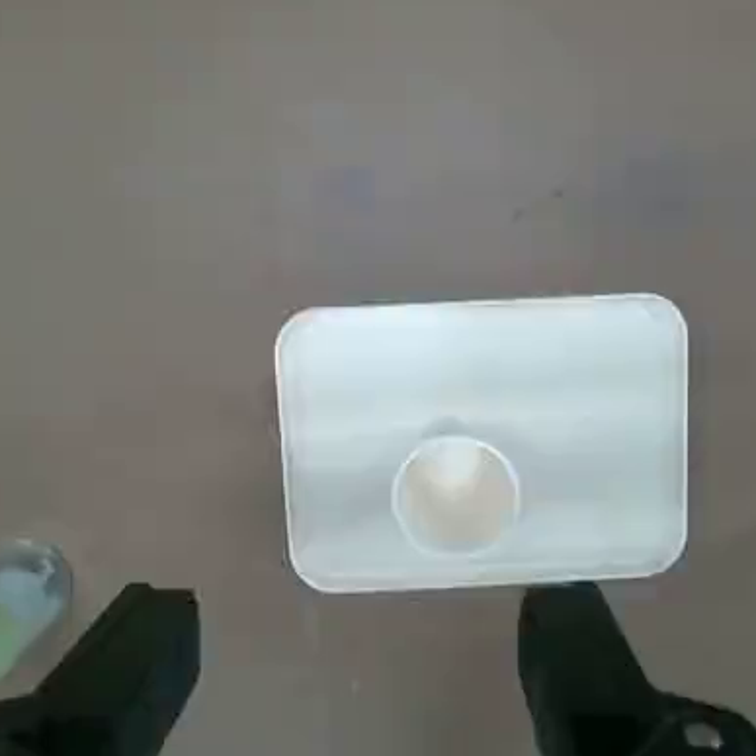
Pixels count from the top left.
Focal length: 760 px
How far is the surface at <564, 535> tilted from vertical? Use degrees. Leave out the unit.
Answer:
89
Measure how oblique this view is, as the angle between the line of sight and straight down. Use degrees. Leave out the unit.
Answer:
9
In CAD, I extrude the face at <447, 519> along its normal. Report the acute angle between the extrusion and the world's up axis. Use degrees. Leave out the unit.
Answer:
2
